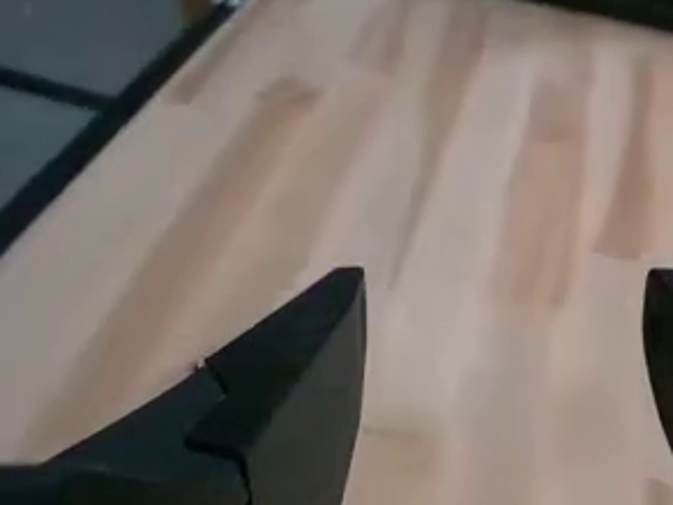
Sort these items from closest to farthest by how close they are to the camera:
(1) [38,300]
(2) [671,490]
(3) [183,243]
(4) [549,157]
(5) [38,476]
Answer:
(5) [38,476]
(2) [671,490]
(1) [38,300]
(3) [183,243]
(4) [549,157]

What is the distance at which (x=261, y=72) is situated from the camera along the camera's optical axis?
51.3 centimetres

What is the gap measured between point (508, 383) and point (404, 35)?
0.312 metres

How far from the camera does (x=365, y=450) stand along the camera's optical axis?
32.2cm

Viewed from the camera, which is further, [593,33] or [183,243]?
[593,33]

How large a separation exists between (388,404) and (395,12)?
35.4 centimetres

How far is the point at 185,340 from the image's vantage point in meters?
0.359

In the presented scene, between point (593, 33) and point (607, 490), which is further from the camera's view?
point (593, 33)

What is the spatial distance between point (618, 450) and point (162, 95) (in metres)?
0.341

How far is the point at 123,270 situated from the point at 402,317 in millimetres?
138

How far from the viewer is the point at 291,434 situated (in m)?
0.071

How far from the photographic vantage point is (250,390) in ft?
0.235

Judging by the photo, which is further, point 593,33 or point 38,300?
point 593,33

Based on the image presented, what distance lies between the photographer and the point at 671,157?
0.463 meters

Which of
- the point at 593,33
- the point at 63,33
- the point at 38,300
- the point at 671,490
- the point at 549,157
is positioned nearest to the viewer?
the point at 671,490

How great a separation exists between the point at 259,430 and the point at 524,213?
0.378 m

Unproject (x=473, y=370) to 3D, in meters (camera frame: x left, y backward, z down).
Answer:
(-0.064, -0.349, 0.054)

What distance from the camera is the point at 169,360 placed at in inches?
13.83

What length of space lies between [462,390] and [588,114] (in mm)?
248

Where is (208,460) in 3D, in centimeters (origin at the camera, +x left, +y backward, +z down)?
(0.9, -6.1, 1.6)

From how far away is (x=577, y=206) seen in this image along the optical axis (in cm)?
42.9

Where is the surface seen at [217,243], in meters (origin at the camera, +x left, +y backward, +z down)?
(0.059, -0.401, -0.006)

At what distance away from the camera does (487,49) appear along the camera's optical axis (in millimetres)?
548
